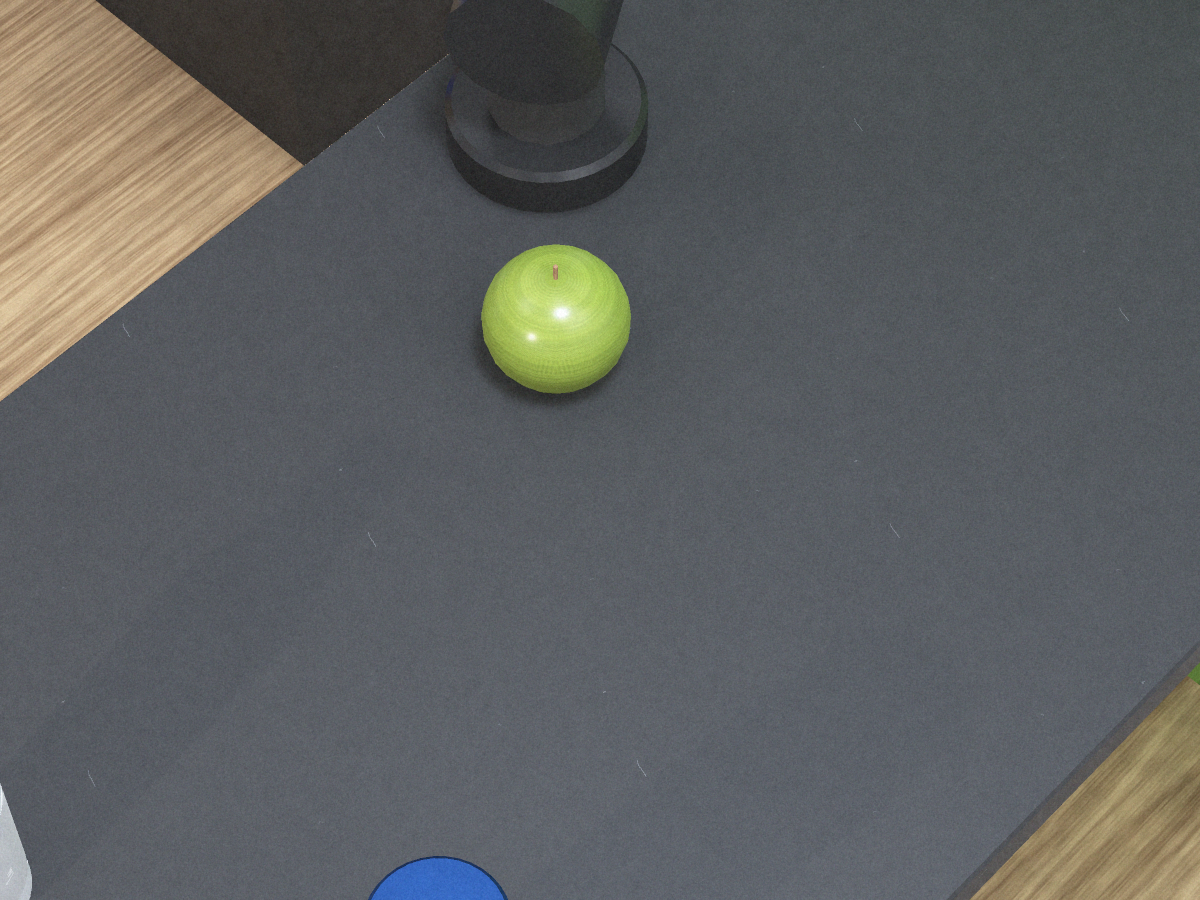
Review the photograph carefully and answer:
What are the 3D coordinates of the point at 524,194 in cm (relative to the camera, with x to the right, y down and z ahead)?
(-4.2, -14.3, 169.1)

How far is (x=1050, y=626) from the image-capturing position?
5.125 ft

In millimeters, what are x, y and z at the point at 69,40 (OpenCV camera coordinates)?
(-503, -389, 2876)

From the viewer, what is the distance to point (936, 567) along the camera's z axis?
5.188 feet

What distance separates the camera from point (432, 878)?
1340mm

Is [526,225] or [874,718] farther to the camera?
[526,225]

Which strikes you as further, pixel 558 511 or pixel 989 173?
pixel 989 173

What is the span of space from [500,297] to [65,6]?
1422 millimetres

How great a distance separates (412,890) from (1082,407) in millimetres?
505

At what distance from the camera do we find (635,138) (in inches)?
66.82

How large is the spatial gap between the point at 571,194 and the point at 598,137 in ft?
0.12

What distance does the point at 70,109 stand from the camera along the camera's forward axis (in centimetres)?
283.0

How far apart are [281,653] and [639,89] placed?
0.39 m

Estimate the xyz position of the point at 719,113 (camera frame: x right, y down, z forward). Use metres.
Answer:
(0.069, -0.194, 1.748)

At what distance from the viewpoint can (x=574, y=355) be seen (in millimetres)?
1590

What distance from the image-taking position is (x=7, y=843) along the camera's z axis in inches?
55.96

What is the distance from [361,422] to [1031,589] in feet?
1.21

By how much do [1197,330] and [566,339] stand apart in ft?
1.16

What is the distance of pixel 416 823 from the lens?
1.50 metres

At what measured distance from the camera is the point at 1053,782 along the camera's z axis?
151.3 cm
